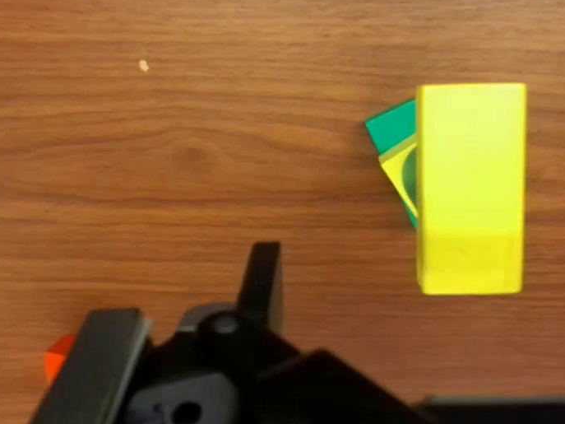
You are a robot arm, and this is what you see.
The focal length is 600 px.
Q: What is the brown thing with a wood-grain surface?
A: Table
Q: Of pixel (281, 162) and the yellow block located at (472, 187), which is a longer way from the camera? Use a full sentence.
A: In this photo, of pixel (281, 162) and the yellow block located at (472, 187), the more distant one is pixel (281, 162).
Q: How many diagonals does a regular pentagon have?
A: A regular pentagon has five diagonals.
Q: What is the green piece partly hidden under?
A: A yellow block
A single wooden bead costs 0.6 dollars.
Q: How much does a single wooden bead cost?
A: A single wooden bead costs 0.6 dollars.
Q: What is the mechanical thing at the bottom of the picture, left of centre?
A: Gripper
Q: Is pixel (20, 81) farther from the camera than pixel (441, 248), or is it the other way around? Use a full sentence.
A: In this photo, of pixel (20, 81) and pixel (441, 248), the more distant one is pixel (20, 81).
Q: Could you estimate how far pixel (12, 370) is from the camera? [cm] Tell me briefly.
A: The camera sees pixel (12, 370) at a depth of 34 centimeters.
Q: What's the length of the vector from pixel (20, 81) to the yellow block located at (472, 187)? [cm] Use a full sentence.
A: As the crow flies, pixel (20, 81) to the yellow block located at (472, 187) is 23 centimeters.
